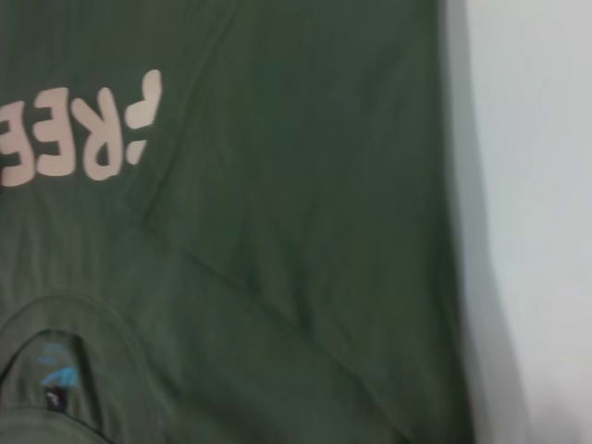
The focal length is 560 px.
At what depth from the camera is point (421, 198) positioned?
0.741 ft

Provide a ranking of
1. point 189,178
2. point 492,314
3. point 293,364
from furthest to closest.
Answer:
point 189,178
point 293,364
point 492,314

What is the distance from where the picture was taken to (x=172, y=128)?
30.1 cm

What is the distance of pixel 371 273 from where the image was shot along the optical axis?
0.23 metres

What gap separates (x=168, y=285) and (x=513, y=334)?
17.1 cm

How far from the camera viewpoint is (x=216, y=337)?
0.894ft

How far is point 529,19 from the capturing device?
0.21 m

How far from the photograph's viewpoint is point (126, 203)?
0.32 metres

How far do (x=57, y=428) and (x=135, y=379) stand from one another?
0.07 meters

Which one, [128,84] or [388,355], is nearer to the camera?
[388,355]

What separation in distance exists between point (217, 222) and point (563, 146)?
6.22 inches

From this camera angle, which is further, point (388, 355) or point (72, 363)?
point (72, 363)

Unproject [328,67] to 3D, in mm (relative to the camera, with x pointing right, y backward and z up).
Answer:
(12, -254, 71)

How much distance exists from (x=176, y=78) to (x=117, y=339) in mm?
146

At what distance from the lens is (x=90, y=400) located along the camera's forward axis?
314mm

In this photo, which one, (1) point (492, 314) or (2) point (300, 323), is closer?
(1) point (492, 314)

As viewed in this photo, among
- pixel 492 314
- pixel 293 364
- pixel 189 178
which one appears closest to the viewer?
pixel 492 314

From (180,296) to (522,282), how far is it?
165 mm

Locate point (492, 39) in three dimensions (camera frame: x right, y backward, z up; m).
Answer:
(0.075, -0.220, 0.072)

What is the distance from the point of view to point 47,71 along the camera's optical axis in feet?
1.19

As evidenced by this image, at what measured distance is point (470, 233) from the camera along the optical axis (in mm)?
217

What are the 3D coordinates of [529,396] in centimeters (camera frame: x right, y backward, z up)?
(8.1, -20.1, -6.1)

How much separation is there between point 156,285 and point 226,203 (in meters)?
0.06
